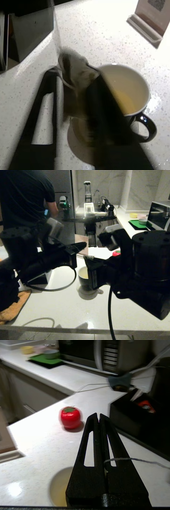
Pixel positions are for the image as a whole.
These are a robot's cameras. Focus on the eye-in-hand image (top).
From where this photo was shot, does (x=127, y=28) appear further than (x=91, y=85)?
Yes

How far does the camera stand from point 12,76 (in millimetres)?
441

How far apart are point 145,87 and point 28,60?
0.249 metres

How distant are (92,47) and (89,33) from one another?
0.044 metres

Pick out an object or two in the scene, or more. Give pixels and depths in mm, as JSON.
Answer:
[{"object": "greyish-green tea bag", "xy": [75, 69], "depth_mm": 110}]

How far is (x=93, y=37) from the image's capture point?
53.1 centimetres

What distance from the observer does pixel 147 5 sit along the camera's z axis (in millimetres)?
539

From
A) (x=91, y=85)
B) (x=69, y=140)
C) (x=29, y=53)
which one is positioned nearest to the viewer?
(x=91, y=85)

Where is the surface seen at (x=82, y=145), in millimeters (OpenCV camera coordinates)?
(-5, 97, 373)

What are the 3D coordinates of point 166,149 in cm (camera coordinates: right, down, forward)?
(12.7, 10.2, 38.4)

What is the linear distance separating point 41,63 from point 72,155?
0.202m

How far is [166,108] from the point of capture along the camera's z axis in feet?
1.413

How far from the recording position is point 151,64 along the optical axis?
495 mm

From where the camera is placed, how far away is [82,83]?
0.106 m

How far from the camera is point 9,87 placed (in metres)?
0.424

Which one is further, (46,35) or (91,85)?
(46,35)

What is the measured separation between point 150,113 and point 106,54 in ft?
0.516

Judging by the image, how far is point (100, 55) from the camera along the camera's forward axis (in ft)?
1.641
